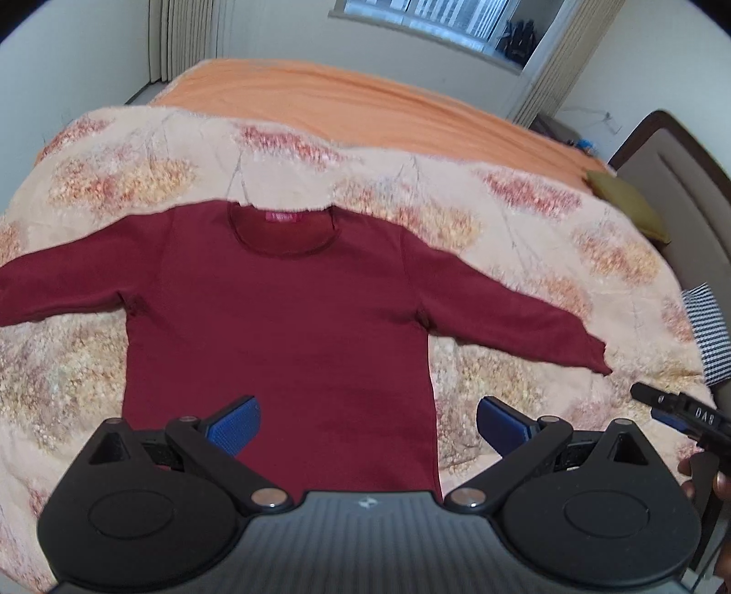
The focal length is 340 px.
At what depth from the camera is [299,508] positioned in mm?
54

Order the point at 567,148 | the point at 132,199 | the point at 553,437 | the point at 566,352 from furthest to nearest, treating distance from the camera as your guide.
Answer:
1. the point at 567,148
2. the point at 566,352
3. the point at 132,199
4. the point at 553,437

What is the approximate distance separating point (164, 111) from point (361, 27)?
1.999m

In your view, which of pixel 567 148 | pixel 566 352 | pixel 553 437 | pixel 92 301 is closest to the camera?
pixel 553 437

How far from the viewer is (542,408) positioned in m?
0.481

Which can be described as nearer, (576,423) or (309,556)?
(309,556)

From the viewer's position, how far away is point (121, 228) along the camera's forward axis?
15.95 inches

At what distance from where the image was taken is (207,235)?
1.472 ft

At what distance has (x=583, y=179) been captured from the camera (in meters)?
1.270

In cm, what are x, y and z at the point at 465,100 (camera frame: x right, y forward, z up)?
(77.2, 221.4, 172.3)

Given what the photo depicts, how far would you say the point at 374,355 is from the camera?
1.475 ft

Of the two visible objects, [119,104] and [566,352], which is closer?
[566,352]

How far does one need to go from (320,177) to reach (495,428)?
544 mm

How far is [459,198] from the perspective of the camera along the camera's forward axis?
0.677 meters

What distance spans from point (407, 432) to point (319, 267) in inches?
10.16

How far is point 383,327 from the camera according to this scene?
0.475m

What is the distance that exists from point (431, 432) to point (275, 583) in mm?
402

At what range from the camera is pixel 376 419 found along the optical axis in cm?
40.8

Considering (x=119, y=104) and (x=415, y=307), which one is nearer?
(x=415, y=307)

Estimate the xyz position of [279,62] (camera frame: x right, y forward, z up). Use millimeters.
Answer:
(-358, 1059, 1035)

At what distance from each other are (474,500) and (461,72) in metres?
2.798

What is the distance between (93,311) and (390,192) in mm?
528

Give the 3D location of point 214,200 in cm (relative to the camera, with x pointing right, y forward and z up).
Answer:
(-24.2, 47.3, 18.5)
